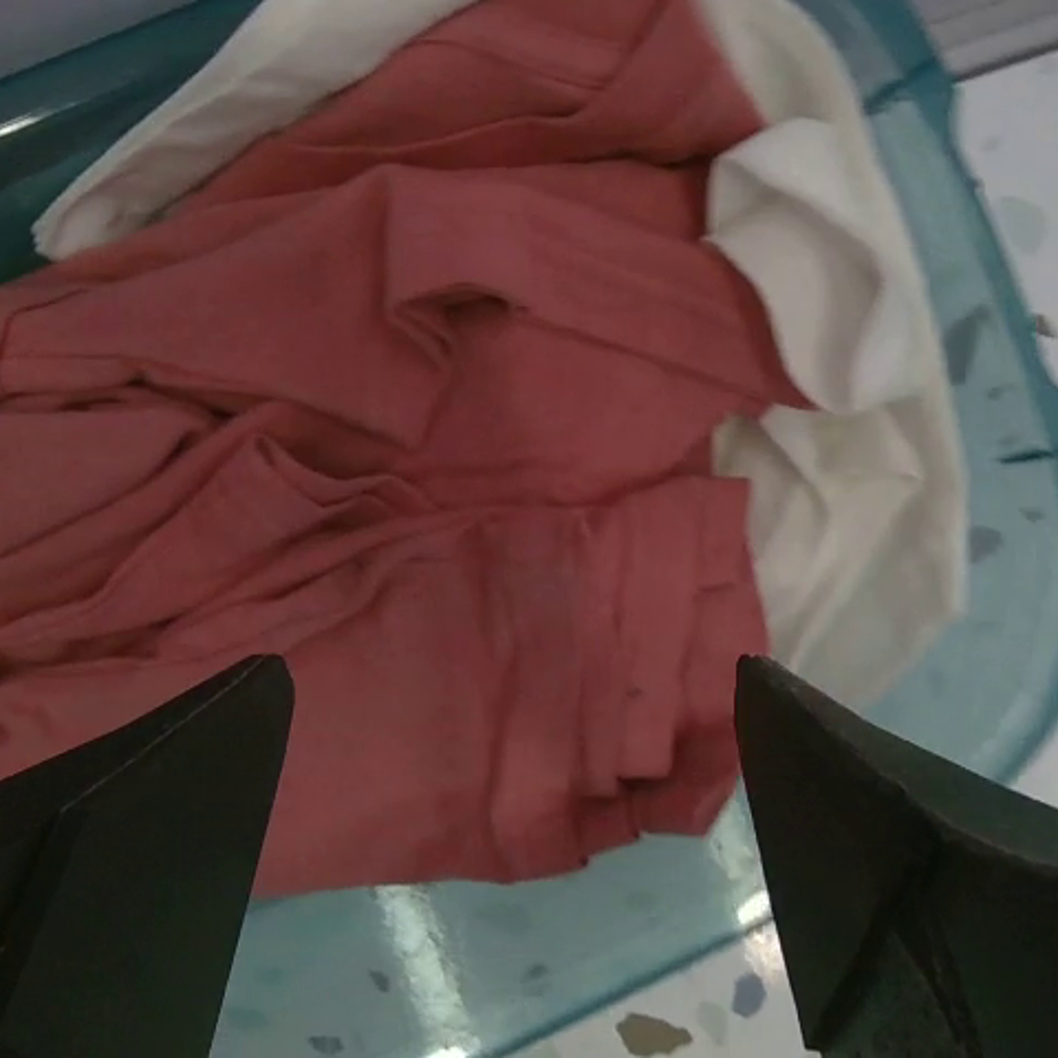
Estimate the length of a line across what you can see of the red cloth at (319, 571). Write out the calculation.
True size ~ 21.5 cm
Edges: (319, 113), (319, 887)
Apparent size = 887 - 113 = 774 px
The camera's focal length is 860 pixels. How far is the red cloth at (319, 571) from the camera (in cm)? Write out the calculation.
Distance = focal length * true size / apparent size = 860 * 21.5 / 774 = 23.9 cm
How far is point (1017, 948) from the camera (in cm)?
6.1
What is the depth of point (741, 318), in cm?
23.3
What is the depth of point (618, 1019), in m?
0.294
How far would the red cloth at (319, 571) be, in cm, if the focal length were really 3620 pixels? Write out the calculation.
Distance = focal length * true size / apparent size = 3620 * 21.5 / 774 = 100.6 cm
